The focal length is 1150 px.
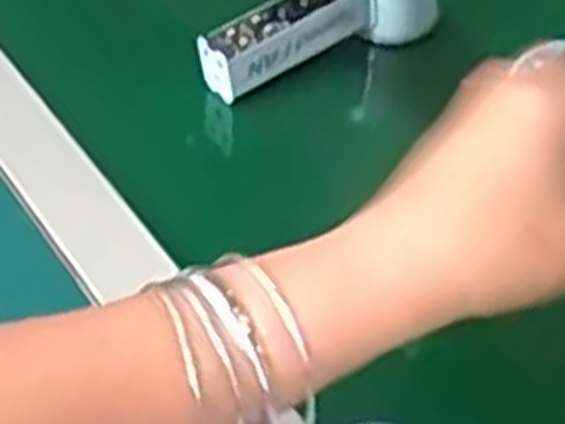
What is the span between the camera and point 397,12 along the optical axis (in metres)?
0.656

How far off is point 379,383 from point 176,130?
1.457 meters

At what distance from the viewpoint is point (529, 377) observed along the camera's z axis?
1.855ft

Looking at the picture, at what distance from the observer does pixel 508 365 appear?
1.852 ft

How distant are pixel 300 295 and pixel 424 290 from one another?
0.039m

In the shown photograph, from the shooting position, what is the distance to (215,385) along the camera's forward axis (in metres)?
0.347

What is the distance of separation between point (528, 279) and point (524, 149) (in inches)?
1.66

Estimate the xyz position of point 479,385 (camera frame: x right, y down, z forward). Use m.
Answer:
(0.098, 0.086, 0.561)

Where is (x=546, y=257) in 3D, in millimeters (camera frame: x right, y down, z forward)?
(84, 15, 359)

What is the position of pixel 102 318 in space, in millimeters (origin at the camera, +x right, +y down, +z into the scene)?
(-55, 33, 352)

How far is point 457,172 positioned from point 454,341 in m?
0.204

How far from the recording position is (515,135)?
1.211 feet

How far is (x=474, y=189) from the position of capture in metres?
0.363

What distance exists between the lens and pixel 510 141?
36.9cm

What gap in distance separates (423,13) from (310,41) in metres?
0.074

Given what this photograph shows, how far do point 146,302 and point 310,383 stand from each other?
0.188ft

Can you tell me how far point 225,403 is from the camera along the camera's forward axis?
1.153 feet

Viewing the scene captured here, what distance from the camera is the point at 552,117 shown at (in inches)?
14.55

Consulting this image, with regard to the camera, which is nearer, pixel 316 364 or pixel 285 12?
pixel 316 364
